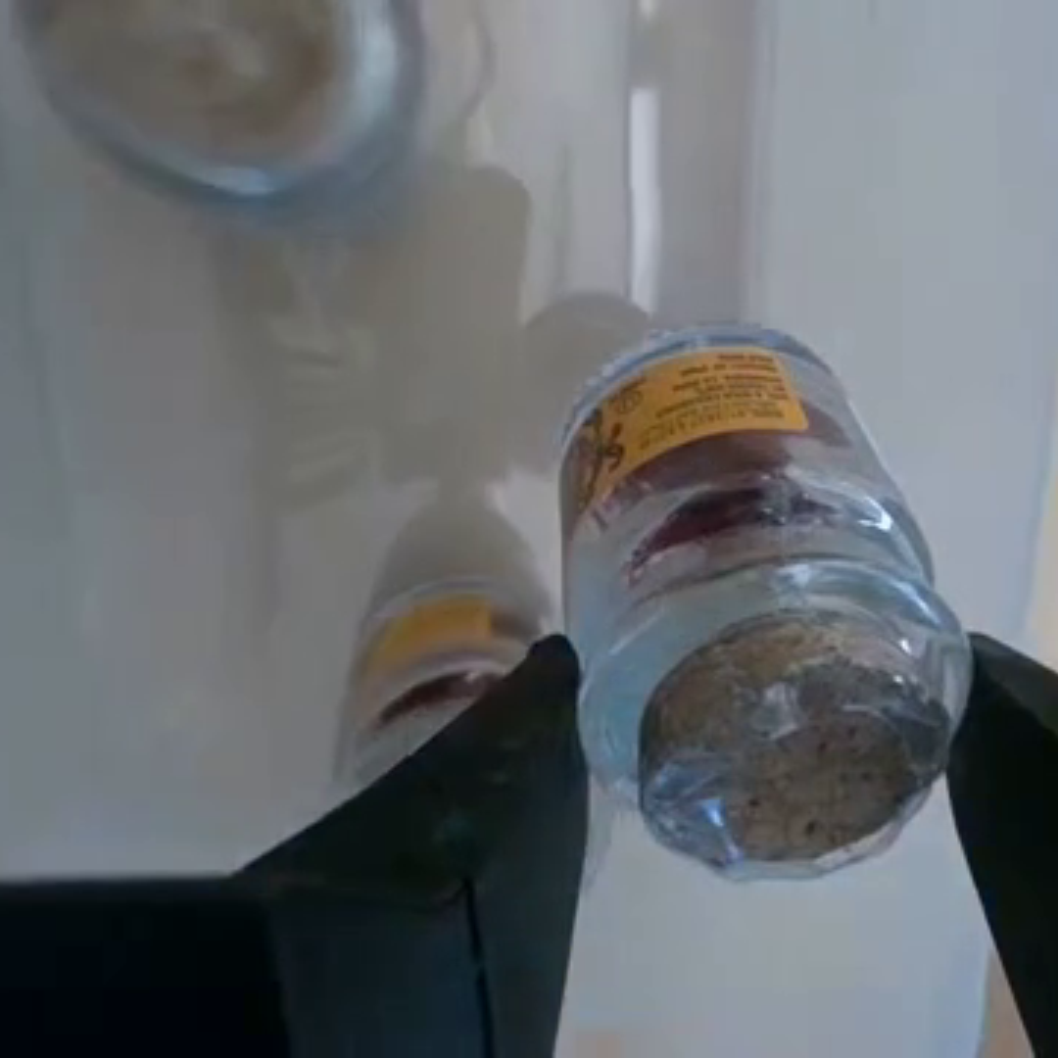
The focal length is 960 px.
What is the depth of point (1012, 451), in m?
0.192
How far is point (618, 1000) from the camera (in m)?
0.210
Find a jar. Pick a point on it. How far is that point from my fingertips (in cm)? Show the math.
Where the fingertips would meet: pixel (760, 692), depth ≈ 10.9 cm
Jar: pixel (768, 636), depth ≈ 8.4 cm
Ahead = object depth − fingertip depth = 8.4 − 10.9 = -2.5 cm
Right of the fingertips ≈ -0.2 cm
Down from the fingertips ≈ -0.9 cm
Straight-line distance = √(ahead² + right² + down²) = √((-2.5)² + (-0.2)² + (-0.9)²) = 2.7 cm
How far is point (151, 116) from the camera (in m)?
0.094
